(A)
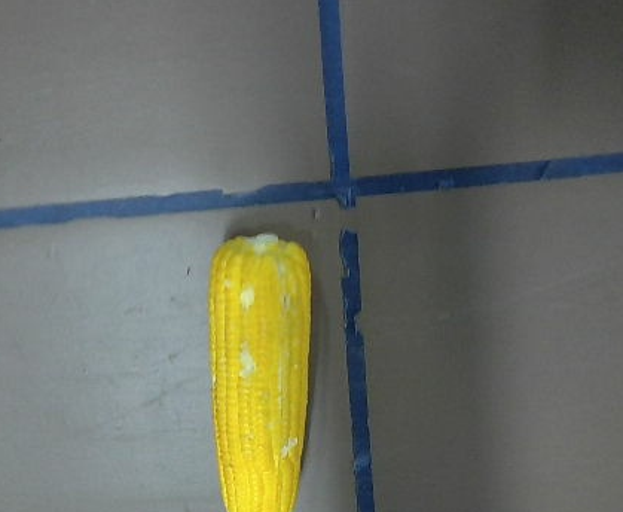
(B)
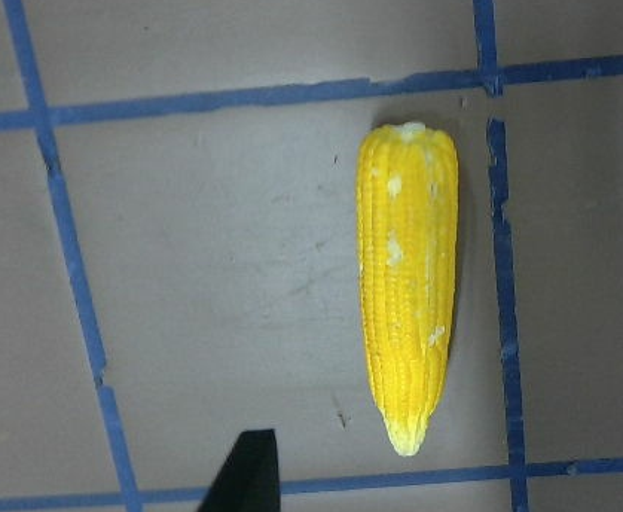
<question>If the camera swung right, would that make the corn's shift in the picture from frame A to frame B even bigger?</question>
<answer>no</answer>
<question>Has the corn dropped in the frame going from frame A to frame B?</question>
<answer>no</answer>
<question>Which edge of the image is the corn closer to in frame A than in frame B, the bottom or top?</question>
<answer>bottom</answer>
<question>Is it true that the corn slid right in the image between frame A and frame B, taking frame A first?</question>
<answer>yes</answer>
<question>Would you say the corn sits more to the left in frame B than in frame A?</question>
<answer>no</answer>
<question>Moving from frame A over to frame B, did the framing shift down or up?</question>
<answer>down</answer>
